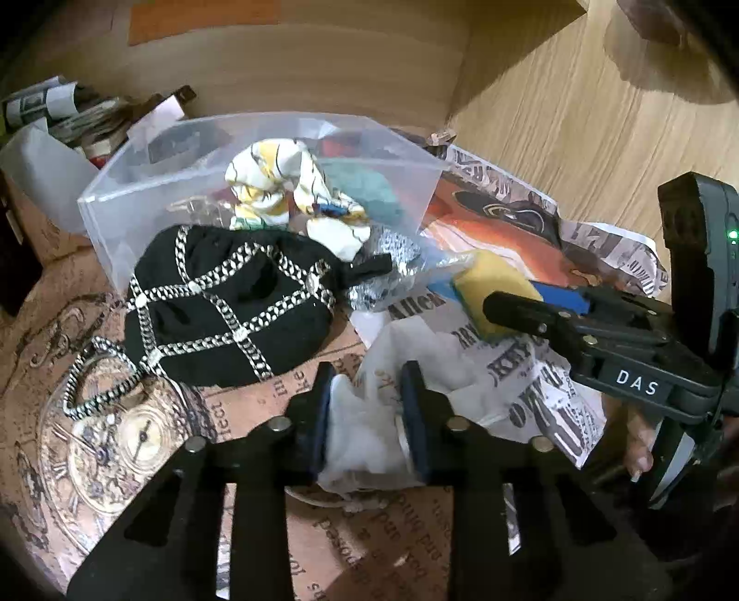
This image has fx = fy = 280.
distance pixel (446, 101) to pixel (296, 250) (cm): 46.1
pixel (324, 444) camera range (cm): 8.0
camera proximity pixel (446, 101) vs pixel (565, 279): pixel (565, 279)
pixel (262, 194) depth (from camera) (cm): 13.4
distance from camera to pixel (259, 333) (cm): 13.2
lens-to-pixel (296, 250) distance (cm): 13.7
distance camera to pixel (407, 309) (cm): 18.0
